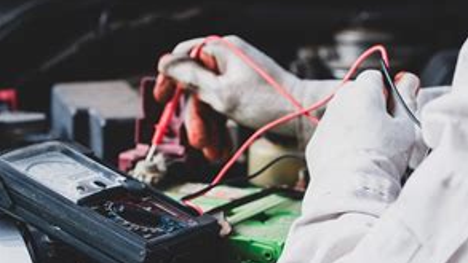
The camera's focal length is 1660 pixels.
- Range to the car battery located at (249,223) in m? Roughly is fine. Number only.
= 1.4
